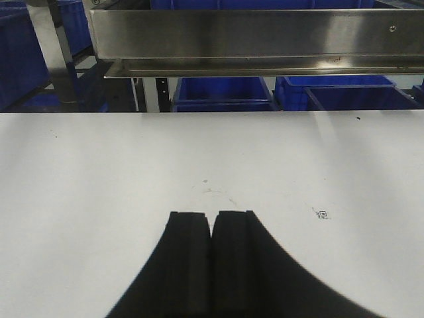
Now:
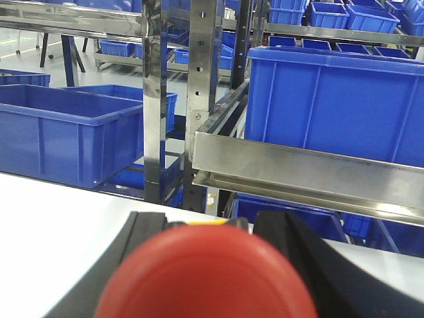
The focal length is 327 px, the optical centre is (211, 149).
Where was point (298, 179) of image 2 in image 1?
[219, 48]
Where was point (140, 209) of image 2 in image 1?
[54, 120]
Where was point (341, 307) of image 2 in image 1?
on the gripper
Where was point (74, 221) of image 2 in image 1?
out of view
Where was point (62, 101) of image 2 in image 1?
out of view
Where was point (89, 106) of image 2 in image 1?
out of view
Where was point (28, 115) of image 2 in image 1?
out of view
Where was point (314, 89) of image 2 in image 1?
out of view
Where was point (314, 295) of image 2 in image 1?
on the gripper
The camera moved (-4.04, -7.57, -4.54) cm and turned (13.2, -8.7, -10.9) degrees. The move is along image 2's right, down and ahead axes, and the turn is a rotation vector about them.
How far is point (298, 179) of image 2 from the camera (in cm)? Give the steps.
Match in image 1: (219, 48)
Lens distortion: small
With the camera's turn undone = (219, 48) rotated by (-13.2, 8.7, 10.9) degrees = (279, 133)
Disparity in y = 133 − 179 = -46 px
Pixels from centre = 133 − 149 = -16 px
Depth = (focal length × move down − pixels from centre × move ahead) ÷ disparity = (327 × (-7.57) − (-16) × (-4.54)) ÷ (-46) = (-2475.39 − 72.64) ÷ (-46) = -2548.03 ÷ (-46) = 55.4 cm
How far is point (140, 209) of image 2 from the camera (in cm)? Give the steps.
Match in image 1: (54, 120)
Lens distortion: small
With the camera's turn undone = (54, 120) rotated by (-13.2, 8.7, 10.9) degrees = (112, 172)
Disparity in y = 172 − 209 = -37 px
Pixels from centre = 172 − 149 = 23 px
Depth = (focal length × move down − pixels from centre × move ahead) ÷ disparity = (327 × (-7.57) − 23 × (-4.54)) ÷ (-37) = (-2475.39 − (-104.42)) ÷ (-37) = -2370.97 ÷ (-37) = 64.1 cm
